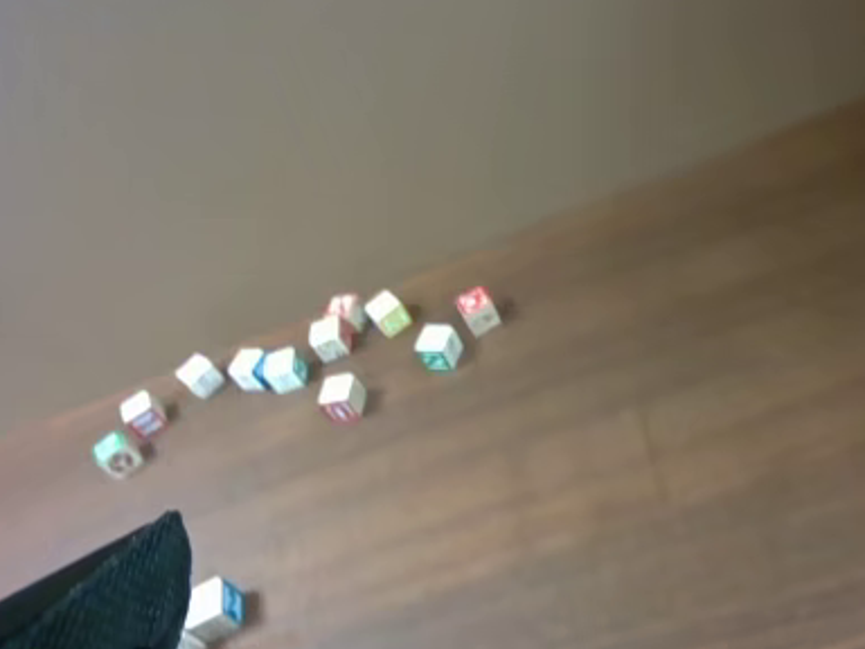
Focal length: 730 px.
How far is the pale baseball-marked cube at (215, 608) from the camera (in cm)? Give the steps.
Real size ≈ 4.8 cm
Edge pixels: (209, 643), (222, 577)
Apparent size = √((222 − 209)² + (643 − 577)²) = 67 px
Depth = focal length × real size ÷ apparent size = 730 × 4.8 ÷ 67 = 52.3 cm
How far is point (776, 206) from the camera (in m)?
0.701
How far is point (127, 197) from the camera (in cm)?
70.0
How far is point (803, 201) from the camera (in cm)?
69.2
